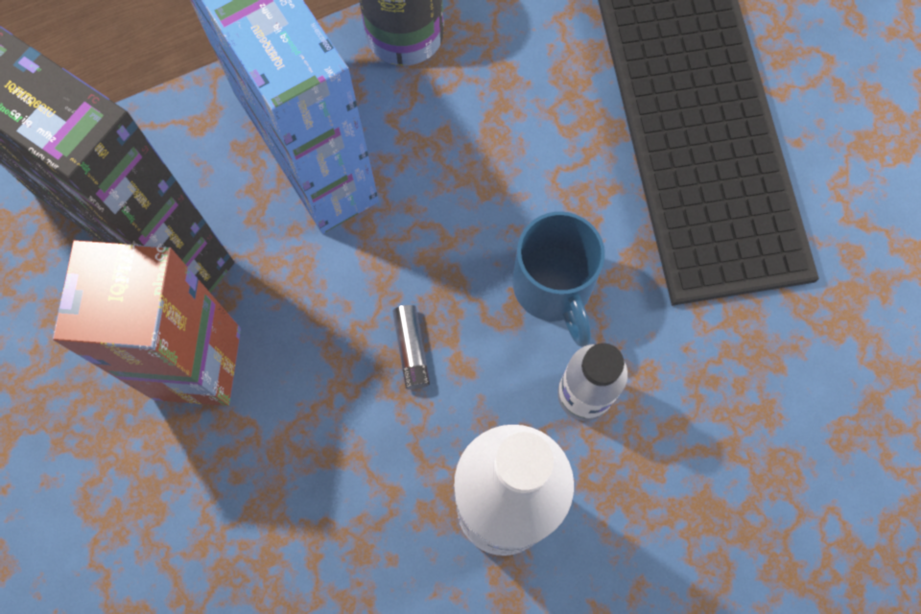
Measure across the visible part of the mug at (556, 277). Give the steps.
Actual size ≈ 9.7 cm
Opposite edges: (549, 320), (568, 212)
Size in the image = √((568 - 549)² + (320 - 212)²) = 110 px
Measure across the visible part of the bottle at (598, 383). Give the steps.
Actual size ≈ 4.5 cm
Opposite edges: (566, 368), (619, 394)
Size in the image = √((619 - 566)² + (394 - 368)²) = 59 px
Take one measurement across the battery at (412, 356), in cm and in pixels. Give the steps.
Actual size ≈ 7.2 cm
Opposite edges: (403, 305), (418, 387)
Size in the image = √((418 - 403)² + (387 - 305)²) = 83 px
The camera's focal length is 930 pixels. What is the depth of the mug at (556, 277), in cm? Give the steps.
Depth = focal length × actual size / size in the image = 930 × 9.7 / 110 = 82.0 cm
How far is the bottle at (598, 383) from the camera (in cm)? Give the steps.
Depth = focal length × actual size / size in the image = 930 × 4.5 / 59 = 70.9 cm
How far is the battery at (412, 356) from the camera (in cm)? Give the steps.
Depth = focal length × actual size / size in the image = 930 × 7.2 / 83 = 80.7 cm
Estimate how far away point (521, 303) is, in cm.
81.6
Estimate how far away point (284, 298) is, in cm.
82.6
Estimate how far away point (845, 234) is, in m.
0.840
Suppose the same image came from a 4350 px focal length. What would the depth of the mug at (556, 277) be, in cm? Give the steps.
Depth = focal length × actual size / size in the image = 4350 × 9.7 / 110 = 383.6 cm
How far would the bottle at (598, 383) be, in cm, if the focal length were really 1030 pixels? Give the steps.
Depth = focal length × actual size / size in the image = 1030 × 4.5 / 59 = 78.6 cm
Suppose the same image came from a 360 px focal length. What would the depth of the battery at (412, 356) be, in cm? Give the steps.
Depth = focal length × actual size / size in the image = 360 × 7.2 / 83 = 31.2 cm
